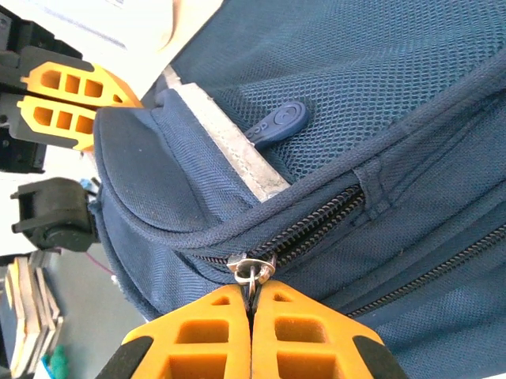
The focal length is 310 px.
1. Distance between end-effector fingertips and the backpack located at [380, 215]?
1.9 inches
